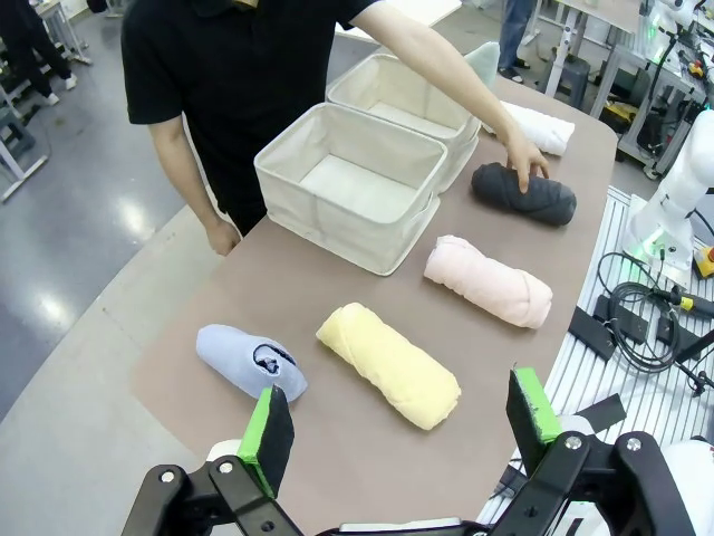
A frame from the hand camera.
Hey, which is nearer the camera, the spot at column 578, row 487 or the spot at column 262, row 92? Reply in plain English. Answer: The spot at column 578, row 487, I think.
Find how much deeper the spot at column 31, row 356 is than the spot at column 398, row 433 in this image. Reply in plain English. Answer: About 38.1 in.
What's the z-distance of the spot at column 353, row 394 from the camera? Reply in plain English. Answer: I'd say 23.5 in.
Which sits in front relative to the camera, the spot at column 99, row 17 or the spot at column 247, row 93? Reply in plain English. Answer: Closer: the spot at column 247, row 93
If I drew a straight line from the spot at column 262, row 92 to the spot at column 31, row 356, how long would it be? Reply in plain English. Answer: approx 72.5 in
